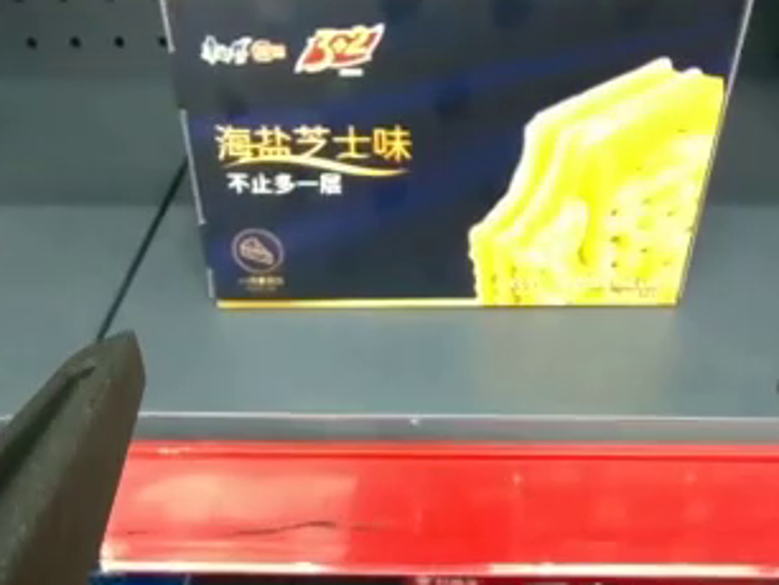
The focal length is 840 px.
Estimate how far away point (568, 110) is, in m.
0.314
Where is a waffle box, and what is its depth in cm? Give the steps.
Location: (454, 108)
Edges: (184, 132), (719, 132)
Apparent span = 719 - 184 = 535 px
Actual span ≈ 20.4 cm
Depth = focal length * actual span / apparent span = 840 * 20.4 / 535 = 32.0 cm
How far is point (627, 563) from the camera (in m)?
0.309
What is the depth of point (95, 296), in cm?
35.7
